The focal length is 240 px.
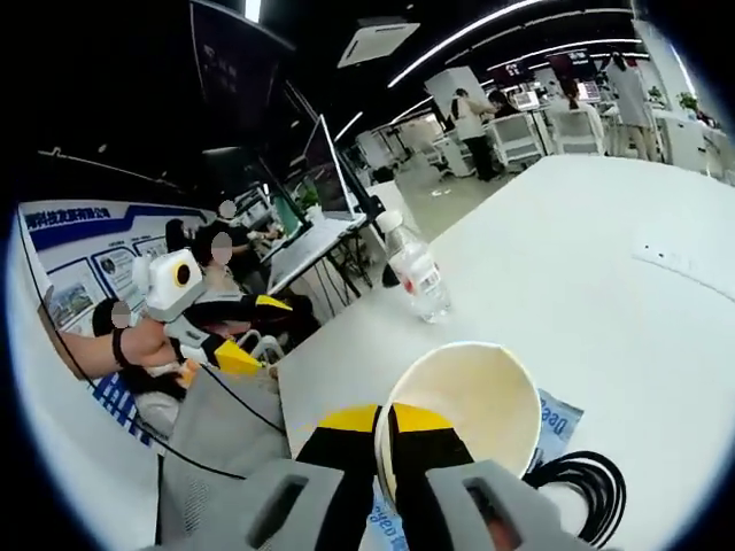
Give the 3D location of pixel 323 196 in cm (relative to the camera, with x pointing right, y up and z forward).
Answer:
(-16.4, 26.5, 65.6)

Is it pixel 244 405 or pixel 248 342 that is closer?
pixel 244 405

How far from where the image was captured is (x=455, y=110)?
240.6 centimetres

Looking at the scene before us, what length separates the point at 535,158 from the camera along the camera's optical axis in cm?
200.1

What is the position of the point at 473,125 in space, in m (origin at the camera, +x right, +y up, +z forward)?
(1.196, 2.069, 2.407)

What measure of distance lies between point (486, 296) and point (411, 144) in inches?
199.73

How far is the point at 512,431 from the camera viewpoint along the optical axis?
95 millimetres

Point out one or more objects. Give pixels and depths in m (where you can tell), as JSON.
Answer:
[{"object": "bottle", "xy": [416, 272], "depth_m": 0.309}, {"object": "cable", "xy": [579, 491]}, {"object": "white paper cup", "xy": [465, 402], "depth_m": 0.110}]

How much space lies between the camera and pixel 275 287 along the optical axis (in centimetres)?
47.2

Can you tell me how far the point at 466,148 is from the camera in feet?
10.085

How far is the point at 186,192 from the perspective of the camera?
3024 mm

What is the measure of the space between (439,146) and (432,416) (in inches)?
166.79

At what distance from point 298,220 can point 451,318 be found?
129.5 centimetres

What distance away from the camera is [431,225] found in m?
2.704

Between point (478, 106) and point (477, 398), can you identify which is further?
point (478, 106)

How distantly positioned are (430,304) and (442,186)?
156.79 inches

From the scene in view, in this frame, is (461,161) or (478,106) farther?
(461,161)

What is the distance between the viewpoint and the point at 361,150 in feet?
15.264
